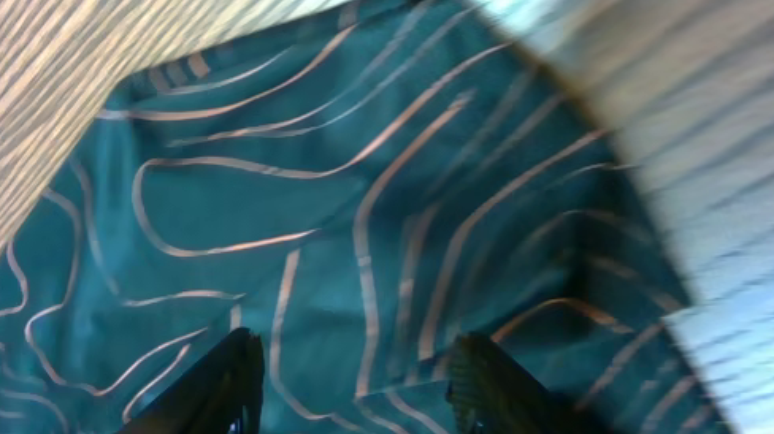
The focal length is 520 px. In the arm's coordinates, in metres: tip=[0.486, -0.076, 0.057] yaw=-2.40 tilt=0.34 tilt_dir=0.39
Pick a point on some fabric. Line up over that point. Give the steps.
Fabric: pixel (340, 186)
Spot straight below the gripper: (420, 232)
Offset right in the image ≈ -0.025 m
Offset up in the image ≈ 0.011 m
Image right, in the arm's axes = (cos(yaw), sin(yaw)) = (cos(-2.40), sin(-2.40)) = (-0.737, -0.675)
Image up, in the arm's axes = (-sin(yaw), cos(yaw)) = (0.675, -0.737)
Move = offset right * image right + offset up * image up = -0.025 * (-0.737, -0.675) + 0.011 * (0.675, -0.737) = (0.026, 0.009) m
New position = tip + move = (0.486, -0.076) + (0.026, 0.009) = (0.512, -0.067) m
Length of the move = sqrt(0.026^2 + 0.009^2) = 0.028 m
Lined up before the move (within 0.02 m)? 0.028 >= 0.02, so no
